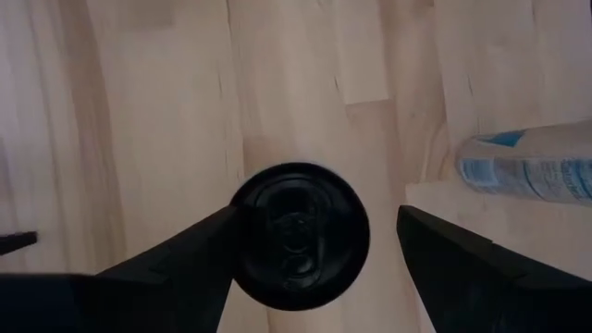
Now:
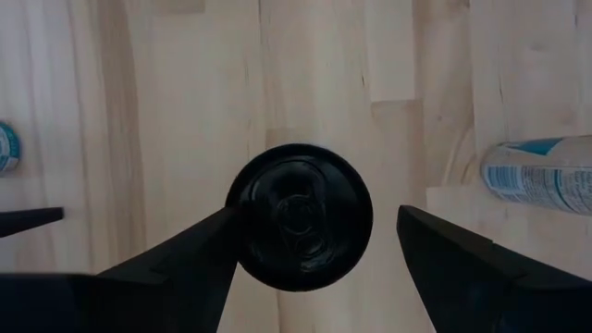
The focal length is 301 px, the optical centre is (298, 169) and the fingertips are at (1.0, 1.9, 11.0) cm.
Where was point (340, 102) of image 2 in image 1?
[315, 106]
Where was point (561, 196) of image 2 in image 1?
[531, 186]
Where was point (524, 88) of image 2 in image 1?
[491, 82]
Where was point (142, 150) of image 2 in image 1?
[117, 164]
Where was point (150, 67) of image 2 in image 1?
[121, 82]
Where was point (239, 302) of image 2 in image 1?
[230, 317]
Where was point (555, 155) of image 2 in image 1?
[522, 147]
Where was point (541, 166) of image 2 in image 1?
[511, 158]
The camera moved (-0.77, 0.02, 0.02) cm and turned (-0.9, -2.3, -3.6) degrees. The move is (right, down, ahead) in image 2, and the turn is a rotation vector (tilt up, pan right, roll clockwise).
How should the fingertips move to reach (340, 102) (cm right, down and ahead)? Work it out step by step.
In image 1: (315, 106)
Lens distortion: small
Corrected for the turn = (315, 106) rotated by (0.9, 2.3, 3.6) degrees = (331, 102)
Shift in x = 331 − 340 = -9 px, too small to triangulate
Estimated depth ≈ 26.3 cm
Right of the camera = (x − centre x) × depth ÷ focal length = (340 − 298) × 26.3 ÷ 301 = 3.7 cm
Down from the camera = (y − centre y) × depth ÷ focal length = (102 − 169) × 26.3 ÷ 301 = -5.9 cm
From the fingertips = (right, down, depth) − fingertips = (3.7, -5.9, 26.3) − (1.0, 1.9, 11.0) = (2.7, -7.8, 15.3) cm
Between the fingers? no
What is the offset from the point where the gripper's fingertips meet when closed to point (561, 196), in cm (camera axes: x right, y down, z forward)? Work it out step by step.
In image 1: (531, 186)
Lens distortion: small
Corrected for the turn = (531, 186) rotated by (0.9, 2.3, 3.6) degrees = (549, 197)
Shift in x = 549 − 561 = -12 px
Pixels from centre = 549 − 298 = 251 px
Depth = (focal length × move right − pixels from centre × move ahead) ÷ shift = (301 × (-0.77) − 251 × 0.02) ÷ (-12) = (-231.77 − 5.02) ÷ (-12) = -236.79 ÷ (-12) = 19.7 cm
Right of the camera ≈ 17.5 cm
Down from the camera ≈ 1.8 cm
From the fingertips = (right, down, depth) − fingertips = (17.5, 1.8, 19.7) − (1.0, 1.9, 11.0) = (16.5, -0.1, 8.7) cm
Between the fingers? no
